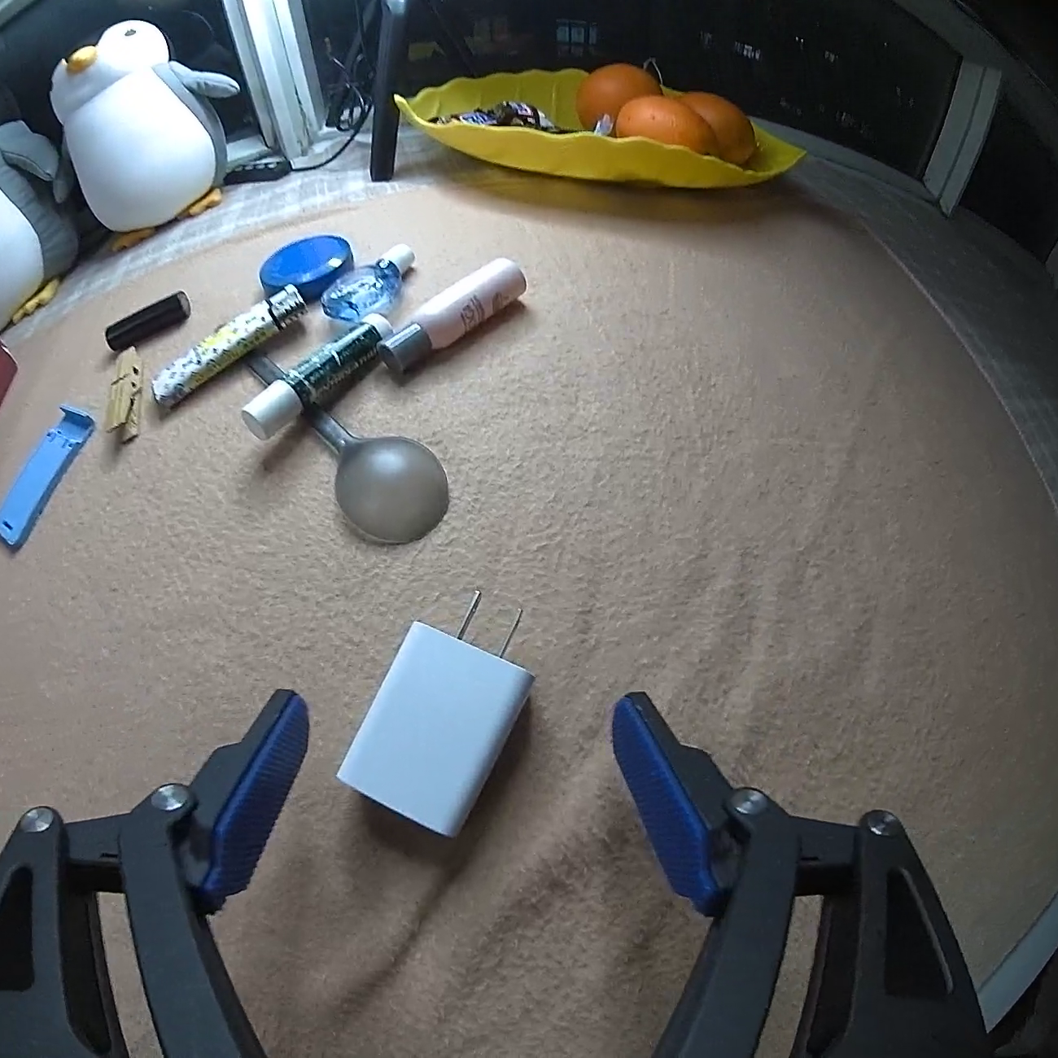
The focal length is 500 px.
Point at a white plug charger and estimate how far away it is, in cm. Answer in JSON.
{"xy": [426, 747], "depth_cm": 11.8}
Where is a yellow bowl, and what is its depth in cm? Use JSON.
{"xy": [584, 155], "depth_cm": 21.0}
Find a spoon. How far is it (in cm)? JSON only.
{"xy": [390, 487], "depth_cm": 16.4}
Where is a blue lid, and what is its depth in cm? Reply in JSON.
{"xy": [313, 262], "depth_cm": 21.5}
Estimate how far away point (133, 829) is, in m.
0.060
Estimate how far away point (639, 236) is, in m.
0.228
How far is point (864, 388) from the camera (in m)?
0.181
